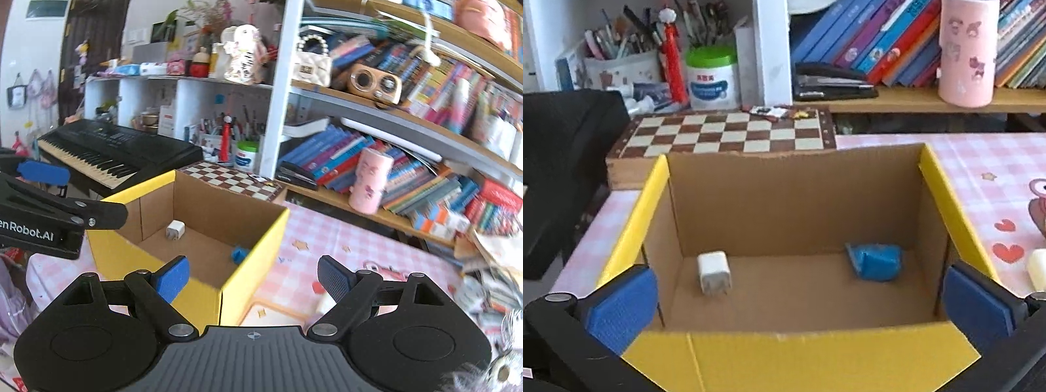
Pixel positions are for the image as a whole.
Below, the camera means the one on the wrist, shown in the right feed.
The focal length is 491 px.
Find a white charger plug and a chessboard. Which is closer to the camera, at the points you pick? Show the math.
White charger plug: pixel (713, 272), depth: about 41.1 cm
Chessboard: pixel (729, 133), depth: about 62.1 cm
Depths: 41.1 < 62.1
Answer: white charger plug
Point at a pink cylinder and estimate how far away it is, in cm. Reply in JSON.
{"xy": [968, 45], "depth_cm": 66.4}
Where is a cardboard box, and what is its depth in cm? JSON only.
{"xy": [958, 223], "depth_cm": 32.4}
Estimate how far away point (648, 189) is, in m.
0.37
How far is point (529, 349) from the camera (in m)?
0.08
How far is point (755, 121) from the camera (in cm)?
65.3
